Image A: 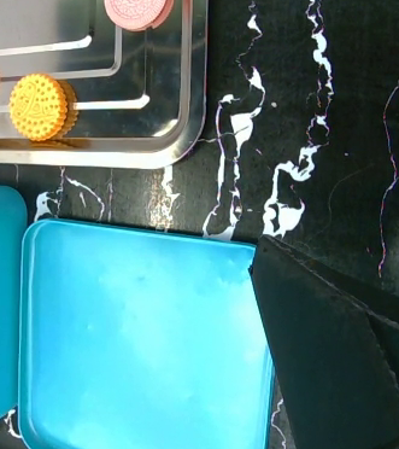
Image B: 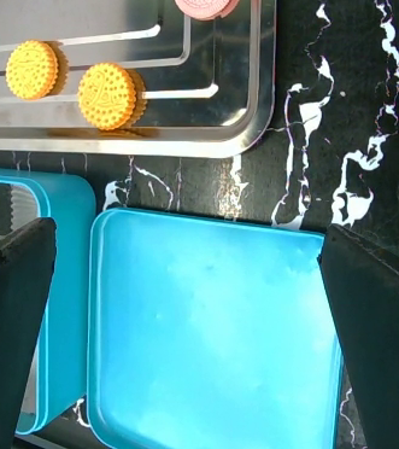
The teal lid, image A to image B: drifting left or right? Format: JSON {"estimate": "right"}
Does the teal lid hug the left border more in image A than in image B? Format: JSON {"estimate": "yes"}
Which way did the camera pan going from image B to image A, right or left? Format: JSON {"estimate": "right"}
